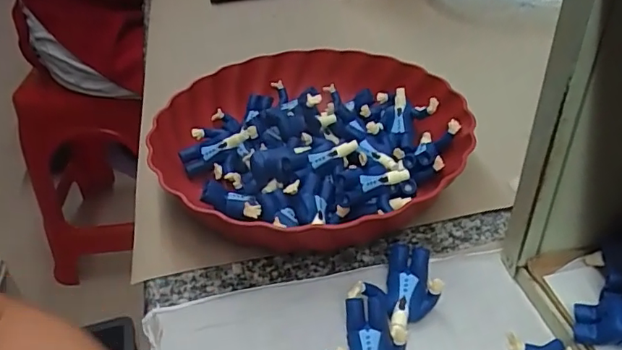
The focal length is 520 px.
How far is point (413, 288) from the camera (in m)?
0.309
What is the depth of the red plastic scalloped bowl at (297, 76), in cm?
42.7
